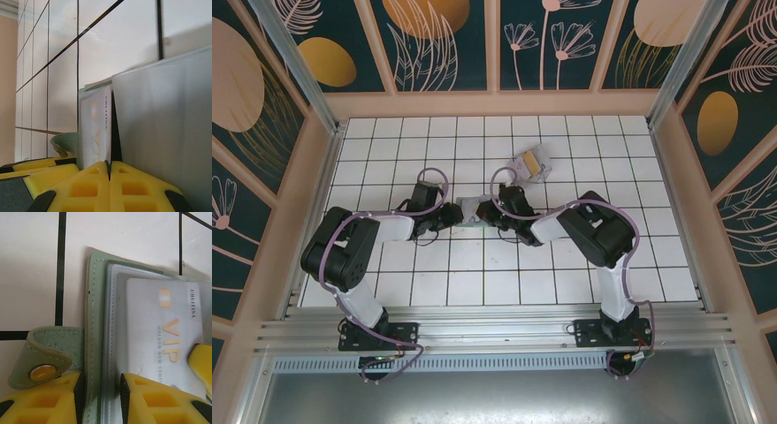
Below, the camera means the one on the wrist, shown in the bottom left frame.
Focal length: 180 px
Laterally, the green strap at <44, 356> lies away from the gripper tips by 2.6 cm left.
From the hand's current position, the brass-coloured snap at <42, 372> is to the left.
